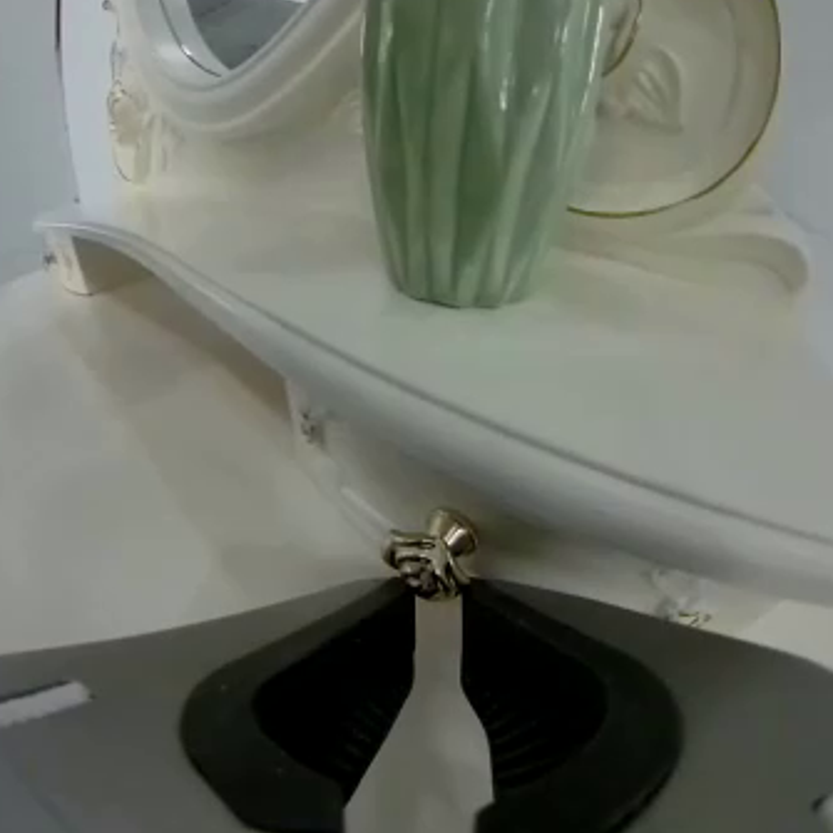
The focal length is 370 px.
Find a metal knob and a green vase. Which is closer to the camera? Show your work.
Metal knob: at (431, 555), depth ≈ 10.3 cm
Green vase: at (483, 43), depth ≈ 5.4 cm
Compare the depths: 5.4 < 10.3
Closer: green vase
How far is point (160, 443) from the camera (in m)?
0.173
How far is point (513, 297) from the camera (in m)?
0.090
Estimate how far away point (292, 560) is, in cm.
13.0
